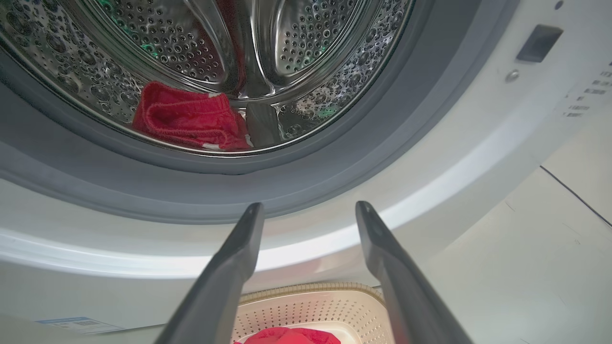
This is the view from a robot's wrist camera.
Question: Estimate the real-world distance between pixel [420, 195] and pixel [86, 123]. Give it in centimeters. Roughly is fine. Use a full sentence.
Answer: In the real scene, pixel [420, 195] and pixel [86, 123] are separated by 29cm, point to point.

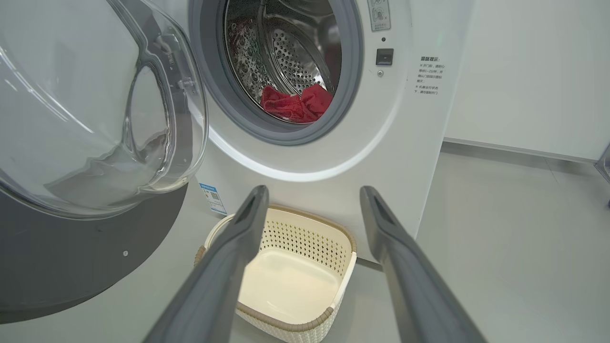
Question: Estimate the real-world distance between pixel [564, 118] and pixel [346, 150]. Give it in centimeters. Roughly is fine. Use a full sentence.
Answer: In the real scene, pixel [564, 118] and pixel [346, 150] are separated by 79cm, point to point.

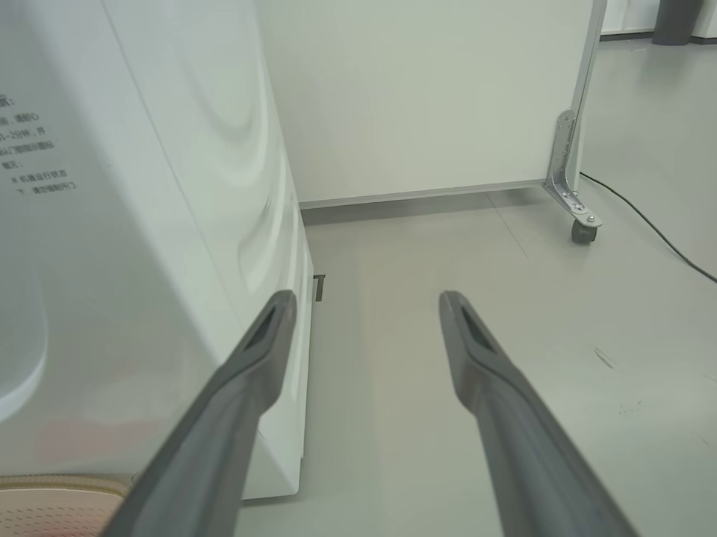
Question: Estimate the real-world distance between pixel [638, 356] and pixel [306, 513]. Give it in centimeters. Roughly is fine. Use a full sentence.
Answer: In the real scene, pixel [638, 356] and pixel [306, 513] are separated by 50cm, point to point.

